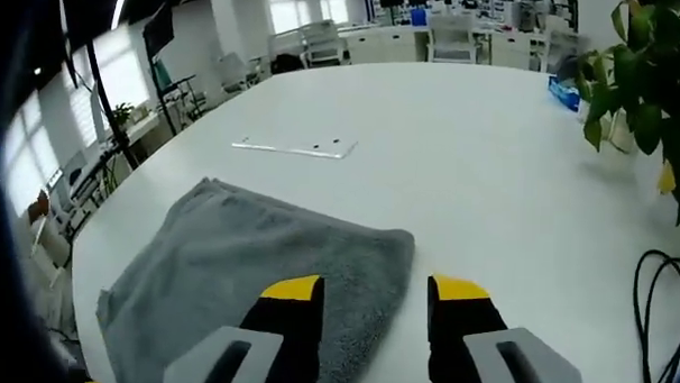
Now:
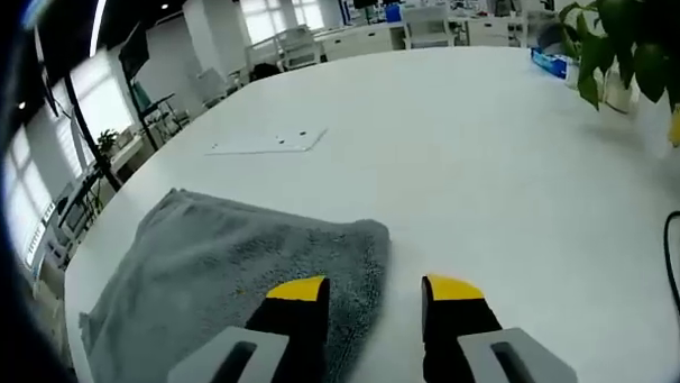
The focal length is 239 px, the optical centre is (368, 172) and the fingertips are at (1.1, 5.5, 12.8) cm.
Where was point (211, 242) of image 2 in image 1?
[253, 234]
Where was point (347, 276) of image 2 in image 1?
[379, 275]
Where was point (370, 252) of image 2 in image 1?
[399, 257]
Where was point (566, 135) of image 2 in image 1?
[569, 170]
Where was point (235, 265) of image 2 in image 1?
[279, 258]
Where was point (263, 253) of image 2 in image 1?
[306, 249]
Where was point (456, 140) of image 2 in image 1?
[473, 166]
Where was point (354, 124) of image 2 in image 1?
[383, 137]
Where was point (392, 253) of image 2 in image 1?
[415, 259]
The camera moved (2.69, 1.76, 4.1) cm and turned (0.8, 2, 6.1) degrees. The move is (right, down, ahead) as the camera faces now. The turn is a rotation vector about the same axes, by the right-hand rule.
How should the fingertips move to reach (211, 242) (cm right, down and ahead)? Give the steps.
In image 1: (253, 234)
Lens distortion: too large to triangulate
Estimated depth ≈ 19.8 cm
Right of the camera ≈ -16.0 cm
Down from the camera ≈ 7.1 cm
Offset = (right, down, depth) - fingertips = (-16.0, 7.1, 19.8) - (1.1, 5.5, 12.8) = (-17.1, 1.6, 7.0) cm
Would closing now pinch that exact spot? no
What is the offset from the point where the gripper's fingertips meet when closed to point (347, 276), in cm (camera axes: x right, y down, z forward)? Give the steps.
In image 1: (379, 275)
Lens distortion: too large to triangulate
Estimated depth ≈ 14.7 cm
Right of the camera ≈ -1.4 cm
Down from the camera ≈ 6.9 cm
Offset = (right, down, depth) - fingertips = (-1.4, 6.9, 14.7) - (1.1, 5.5, 12.8) = (-2.5, 1.4, 1.9) cm
Would closing now pinch that exact spot? no
